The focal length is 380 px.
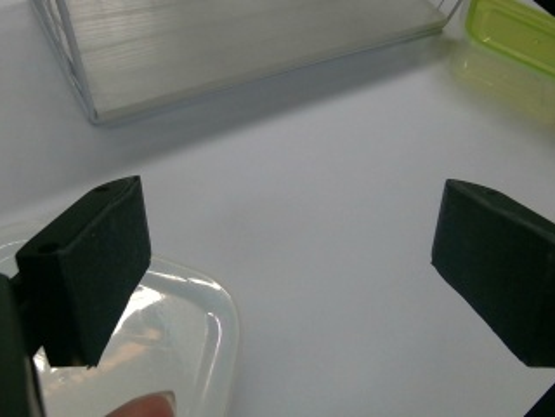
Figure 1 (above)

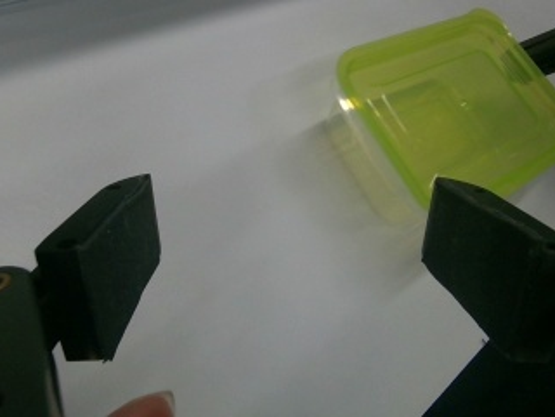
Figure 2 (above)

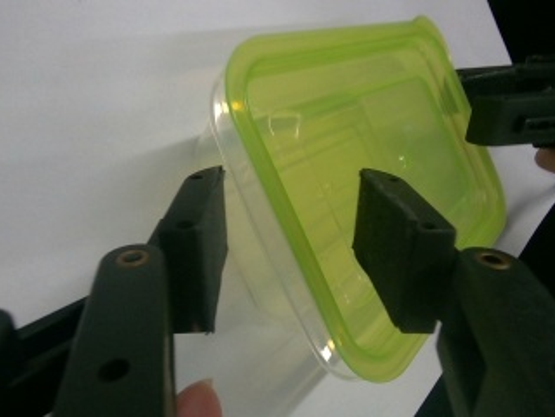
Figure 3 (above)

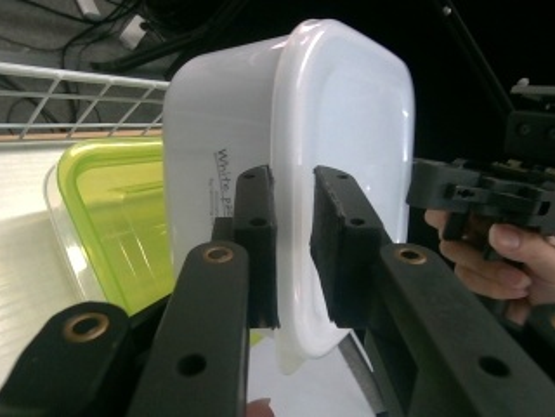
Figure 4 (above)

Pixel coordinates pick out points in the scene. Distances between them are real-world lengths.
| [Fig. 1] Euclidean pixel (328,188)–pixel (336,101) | 9.7 cm |
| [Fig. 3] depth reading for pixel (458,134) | 19.7 cm |
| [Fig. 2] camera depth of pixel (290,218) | 21.3 cm |
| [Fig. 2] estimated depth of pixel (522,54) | 24.6 cm |
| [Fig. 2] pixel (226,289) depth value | 18.7 cm |
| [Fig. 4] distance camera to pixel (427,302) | 6.3 cm |
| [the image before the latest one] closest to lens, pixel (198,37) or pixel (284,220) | pixel (284,220) |
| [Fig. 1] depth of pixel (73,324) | 7.1 cm |
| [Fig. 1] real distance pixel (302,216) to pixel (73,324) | 20.9 cm |
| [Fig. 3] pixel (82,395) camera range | 4.5 cm |
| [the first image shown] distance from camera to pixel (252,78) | 32.3 cm |
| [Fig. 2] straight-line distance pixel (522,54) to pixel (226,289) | 23.9 cm |
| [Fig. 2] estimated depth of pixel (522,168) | 23.4 cm |
